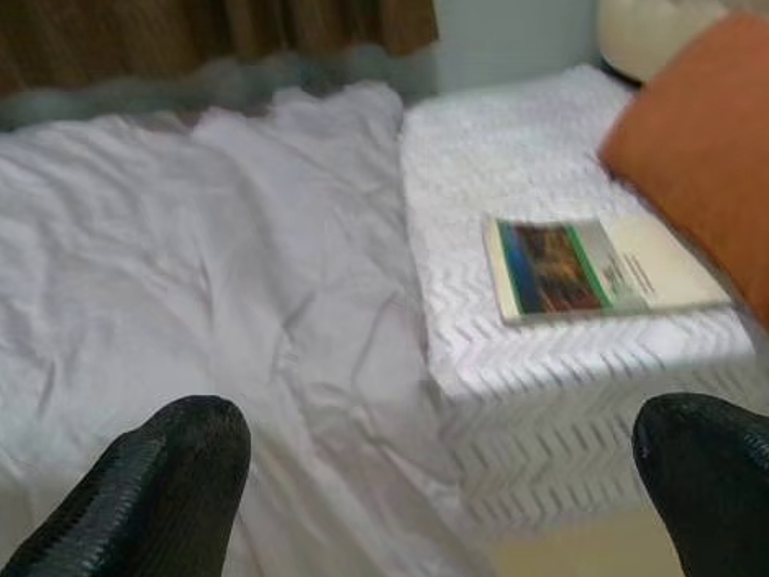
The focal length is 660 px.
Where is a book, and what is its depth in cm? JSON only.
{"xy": [623, 264], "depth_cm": 70.5}
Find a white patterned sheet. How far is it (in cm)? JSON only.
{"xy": [546, 397], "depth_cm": 60.8}
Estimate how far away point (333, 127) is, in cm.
113.0
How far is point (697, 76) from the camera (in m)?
0.780
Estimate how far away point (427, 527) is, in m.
0.552
